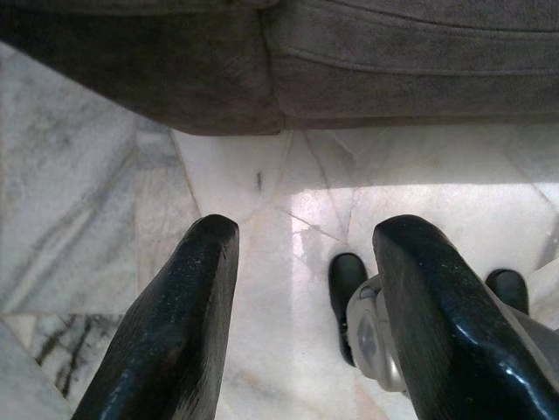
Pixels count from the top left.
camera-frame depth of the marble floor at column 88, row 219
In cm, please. about 69.4 cm
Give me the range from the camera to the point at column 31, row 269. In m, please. about 0.700 m
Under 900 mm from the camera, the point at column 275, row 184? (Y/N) Y
